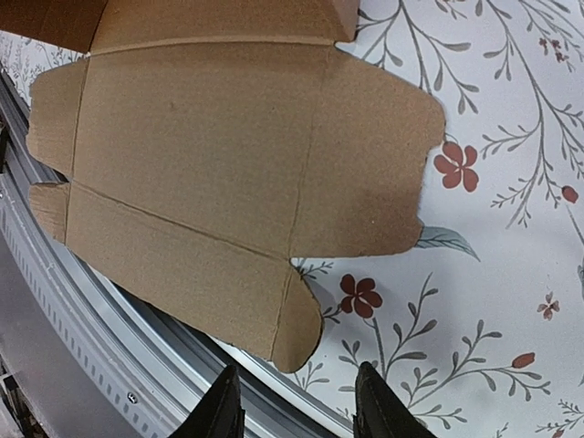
Check the photo: how much farther is the spot at pixel (x=154, y=281) than the spot at pixel (x=215, y=87), in cm? Digits only.
Answer:
2.9
Check the photo: how much farther is the spot at pixel (x=223, y=303) than the spot at pixel (x=335, y=87), in cm? Digits only.
Answer:
3.2
distance camera the spot at pixel (x=151, y=287)
Report lengths in cm. Digits only.
Answer:
16.2
Taking 7.2 centimetres as the threshold, is the spot at pixel (x=376, y=365) beyond it from the camera? Return a boolean.
Answer:
true
Estimate the distance from the camera to the spot at pixel (x=219, y=65). Report lengths in cm. Digits only.
Answer:
12.9
Estimate how far the spot at pixel (x=215, y=87) lies from the spot at pixel (x=219, y=65) in the physical scene. Report lengths in cm. Digits only.
Answer:
1.1
